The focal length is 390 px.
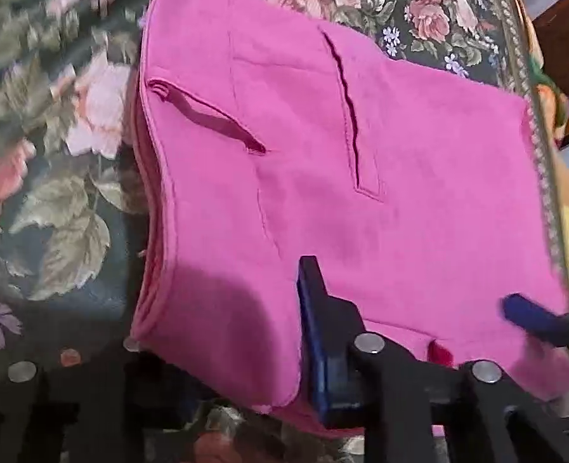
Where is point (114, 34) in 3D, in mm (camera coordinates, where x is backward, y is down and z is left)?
(-161, -95, 84)

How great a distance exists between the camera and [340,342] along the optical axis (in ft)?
0.282

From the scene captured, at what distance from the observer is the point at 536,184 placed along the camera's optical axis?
0.311 m

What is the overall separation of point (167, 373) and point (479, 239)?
215 mm

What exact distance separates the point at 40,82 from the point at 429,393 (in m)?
0.215

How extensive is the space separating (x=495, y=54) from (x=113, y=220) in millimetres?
416

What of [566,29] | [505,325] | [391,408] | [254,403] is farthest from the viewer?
[566,29]

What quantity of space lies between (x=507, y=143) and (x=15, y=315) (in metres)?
0.357

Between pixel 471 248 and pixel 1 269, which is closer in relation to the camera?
pixel 1 269

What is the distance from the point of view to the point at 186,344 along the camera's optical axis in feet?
0.281

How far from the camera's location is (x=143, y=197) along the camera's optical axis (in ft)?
0.442

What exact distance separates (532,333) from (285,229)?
0.637 ft

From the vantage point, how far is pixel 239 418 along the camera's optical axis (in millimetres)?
116

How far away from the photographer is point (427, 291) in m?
0.184

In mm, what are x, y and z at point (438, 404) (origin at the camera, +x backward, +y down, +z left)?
(-70, 36, -32)

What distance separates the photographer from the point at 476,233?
0.231 metres

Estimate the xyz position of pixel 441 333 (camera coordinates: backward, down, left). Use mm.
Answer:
(-178, 52, -78)

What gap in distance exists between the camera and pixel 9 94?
15.8cm

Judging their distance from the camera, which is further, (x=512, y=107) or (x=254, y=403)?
(x=512, y=107)

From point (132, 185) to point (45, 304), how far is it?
5.5 centimetres

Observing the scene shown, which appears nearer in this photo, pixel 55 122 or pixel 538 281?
pixel 55 122

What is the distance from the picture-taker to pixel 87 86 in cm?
14.4

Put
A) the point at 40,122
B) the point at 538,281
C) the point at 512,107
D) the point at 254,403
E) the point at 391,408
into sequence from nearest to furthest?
the point at 391,408 → the point at 254,403 → the point at 40,122 → the point at 538,281 → the point at 512,107
